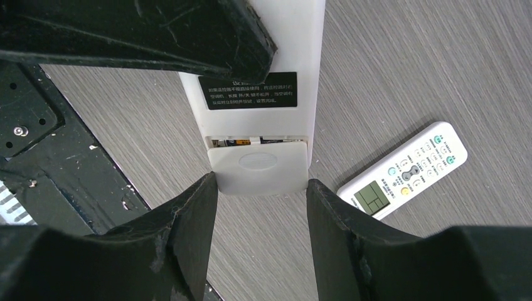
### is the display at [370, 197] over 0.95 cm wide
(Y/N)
Y

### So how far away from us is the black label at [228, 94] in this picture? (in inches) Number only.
4.1

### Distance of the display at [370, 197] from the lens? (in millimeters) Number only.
269

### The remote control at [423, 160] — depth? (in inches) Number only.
10.3

